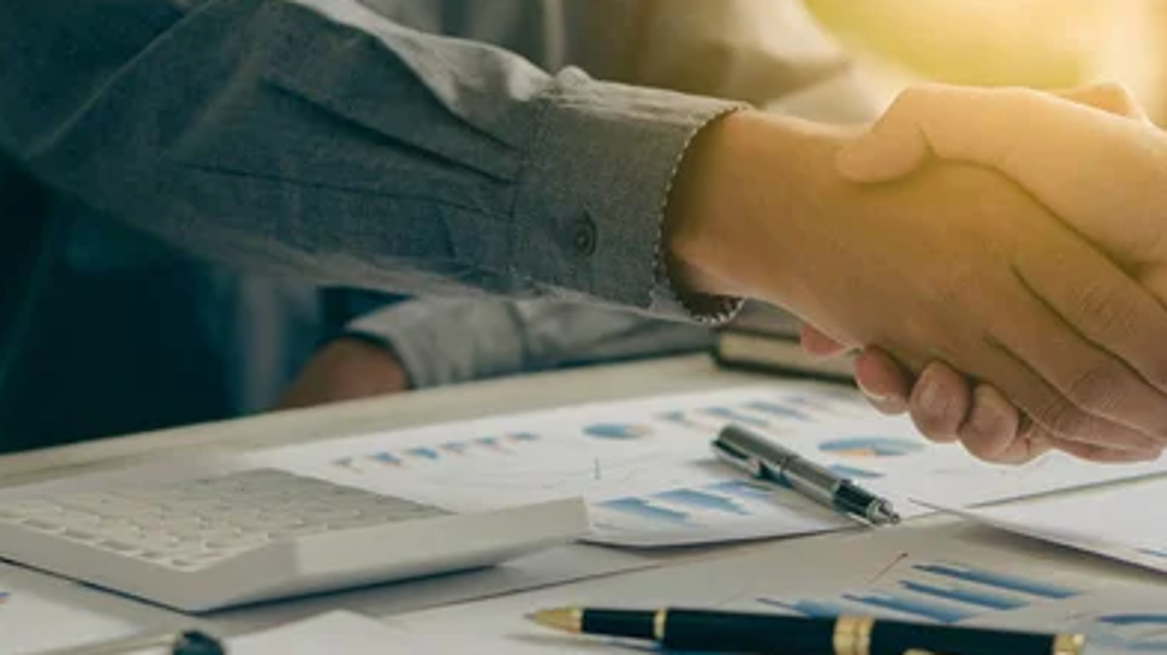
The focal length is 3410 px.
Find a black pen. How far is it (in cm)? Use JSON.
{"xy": [841, 638], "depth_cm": 80.7}
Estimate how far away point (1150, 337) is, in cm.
102.1
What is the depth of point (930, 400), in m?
1.046
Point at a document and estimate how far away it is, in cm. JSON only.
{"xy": [683, 465], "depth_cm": 105.0}
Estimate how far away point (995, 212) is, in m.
1.038
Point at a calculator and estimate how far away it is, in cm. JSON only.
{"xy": [257, 537], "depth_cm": 89.7}
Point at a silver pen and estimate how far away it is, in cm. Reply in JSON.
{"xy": [802, 474], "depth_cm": 100.8}
